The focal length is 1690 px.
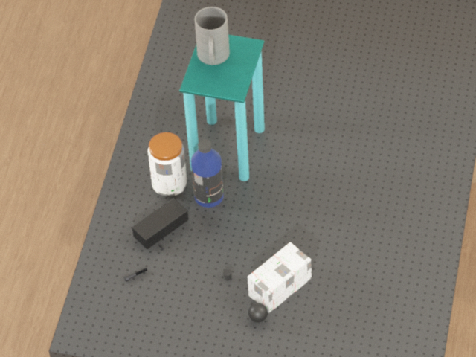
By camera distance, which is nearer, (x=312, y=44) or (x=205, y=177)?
(x=205, y=177)

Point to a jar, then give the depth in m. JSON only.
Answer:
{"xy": [167, 164], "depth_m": 3.816}

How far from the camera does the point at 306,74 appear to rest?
4.130m

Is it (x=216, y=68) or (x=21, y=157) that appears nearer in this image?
(x=216, y=68)

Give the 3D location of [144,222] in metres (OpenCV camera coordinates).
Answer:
(-0.211, 0.099, 3.824)

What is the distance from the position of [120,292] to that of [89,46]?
1636 millimetres

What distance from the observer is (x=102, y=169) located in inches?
194.26

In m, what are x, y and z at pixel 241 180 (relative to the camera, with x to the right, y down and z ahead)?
(0.008, 0.004, 3.936)

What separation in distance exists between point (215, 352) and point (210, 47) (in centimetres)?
66.2

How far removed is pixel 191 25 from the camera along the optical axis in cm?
424.5

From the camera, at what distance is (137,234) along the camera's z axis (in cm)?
381.4

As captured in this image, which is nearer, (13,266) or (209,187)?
(209,187)

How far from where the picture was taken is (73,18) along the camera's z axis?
5314 millimetres

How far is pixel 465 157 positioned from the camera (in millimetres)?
3953

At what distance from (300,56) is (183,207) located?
564 millimetres

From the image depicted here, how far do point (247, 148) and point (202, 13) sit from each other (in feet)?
1.108

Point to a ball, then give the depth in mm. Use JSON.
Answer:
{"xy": [257, 312], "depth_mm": 3661}

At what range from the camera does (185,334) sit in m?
3.681

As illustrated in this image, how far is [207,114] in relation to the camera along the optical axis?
4017 mm
